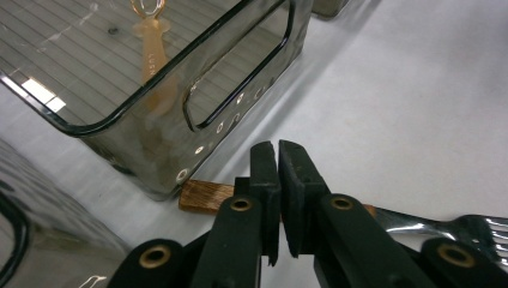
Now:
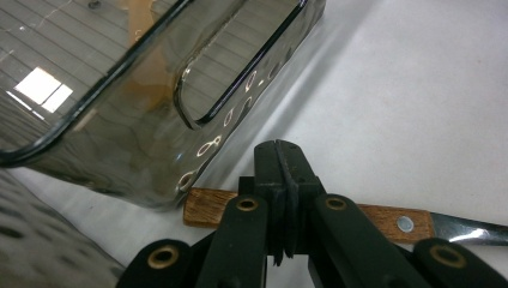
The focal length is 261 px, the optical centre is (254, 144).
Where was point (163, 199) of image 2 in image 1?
[163, 189]
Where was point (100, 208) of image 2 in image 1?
[107, 196]
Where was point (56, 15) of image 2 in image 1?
[79, 36]
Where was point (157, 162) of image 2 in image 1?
[165, 153]
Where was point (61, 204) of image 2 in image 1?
[75, 192]
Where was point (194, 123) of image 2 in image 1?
[195, 126]
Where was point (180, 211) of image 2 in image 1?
[176, 200]
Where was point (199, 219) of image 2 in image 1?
[192, 203]
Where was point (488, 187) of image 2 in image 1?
[422, 192]
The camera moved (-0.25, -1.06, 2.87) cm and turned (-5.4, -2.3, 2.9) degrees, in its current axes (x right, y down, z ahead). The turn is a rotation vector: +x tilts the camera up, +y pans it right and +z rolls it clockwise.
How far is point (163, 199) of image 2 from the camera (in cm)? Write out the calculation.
Same point in image 1: (163, 189)
Lens distortion: small
Corrected for the turn = (163, 189) rotated by (5.4, 2.3, -2.9) degrees = (177, 168)
Disparity in y = 168 - 199 = -31 px
Pixels from centre = 168 - 144 = 24 px
Depth = (focal length × move down - pixels from centre × move ahead) / disparity = (261 × (-1.06) - 24 × 2.87) / (-31) = (-276.66 - 68.88) / (-31) = -345.54 / (-31) = 11.1 cm
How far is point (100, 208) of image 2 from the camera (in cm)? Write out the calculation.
Same point in image 1: (107, 196)
Lens distortion: small
Corrected for the turn = (107, 196) rotated by (5.4, 2.3, -2.9) degrees = (125, 177)
Disparity in y = 177 - 208 = -31 px
Pixels from centre = 177 - 144 = 33 px
Depth = (focal length × move down - pixels from centre × move ahead) / disparity = (261 × (-1.06) - 33 × 2.87) / (-31) = (-276.66 - 94.71) / (-31) = -371.37 / (-31) = 12.0 cm
